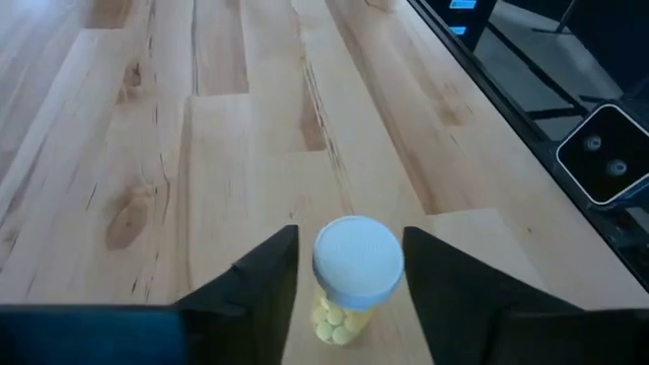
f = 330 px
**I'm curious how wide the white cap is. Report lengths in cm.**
approximately 2.6 cm

